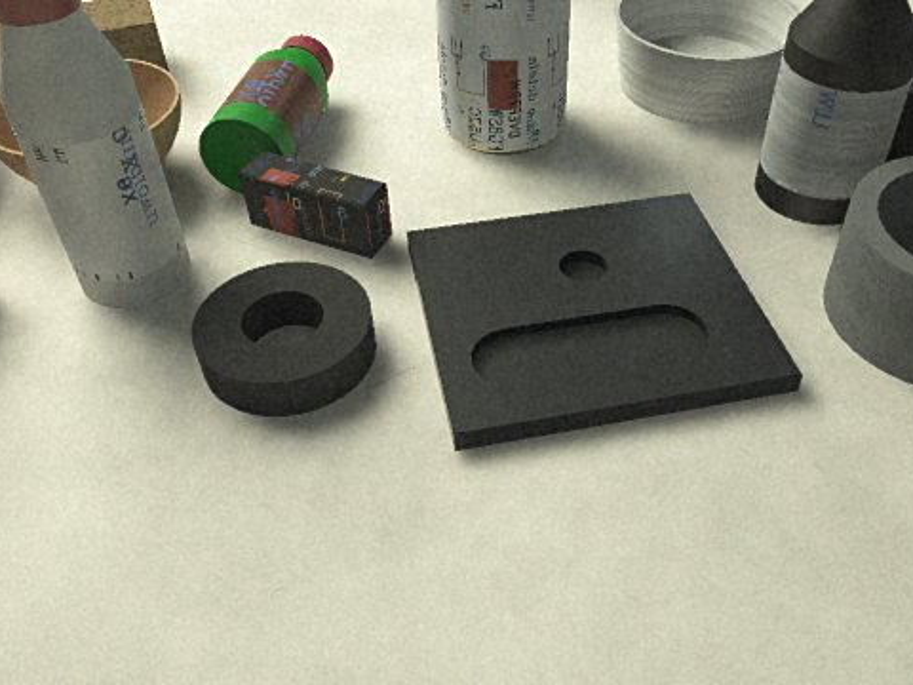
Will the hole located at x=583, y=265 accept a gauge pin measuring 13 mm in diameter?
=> Yep
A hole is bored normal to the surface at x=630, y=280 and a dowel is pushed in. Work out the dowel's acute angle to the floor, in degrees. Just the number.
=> 90
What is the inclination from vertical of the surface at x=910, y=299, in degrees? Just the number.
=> 0
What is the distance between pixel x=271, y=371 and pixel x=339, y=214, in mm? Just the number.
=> 94
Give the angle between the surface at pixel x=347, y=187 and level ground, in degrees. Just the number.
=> 0
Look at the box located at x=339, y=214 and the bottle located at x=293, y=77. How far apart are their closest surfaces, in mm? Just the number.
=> 4
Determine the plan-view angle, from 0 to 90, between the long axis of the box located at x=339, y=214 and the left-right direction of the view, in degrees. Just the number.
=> 26
